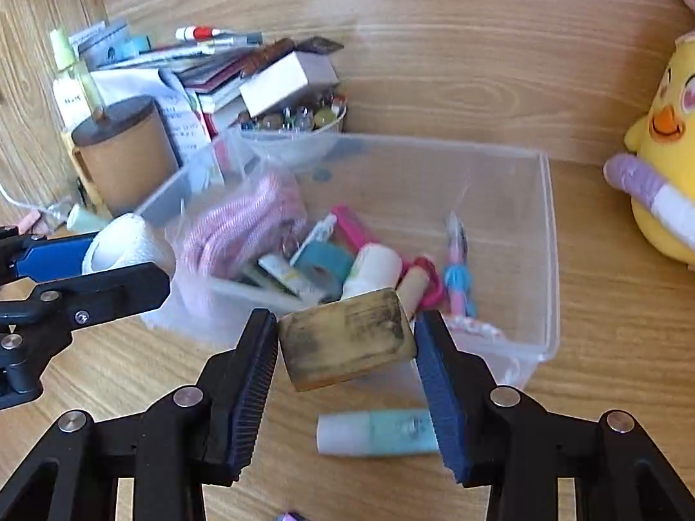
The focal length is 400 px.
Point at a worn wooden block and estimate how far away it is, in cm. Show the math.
Position in the image: (330, 344)
Endpoints: (283, 357), (407, 321)
Apparent span = √((407 - 283)² + (357 - 321)²) = 129 px
Real span ≈ 4.0 cm
Depth = focal length · real span / apparent span = 400 · 4.0 / 129 = 12.4 cm
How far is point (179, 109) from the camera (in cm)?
36.0
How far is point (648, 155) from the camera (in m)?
0.220
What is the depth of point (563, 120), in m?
0.337
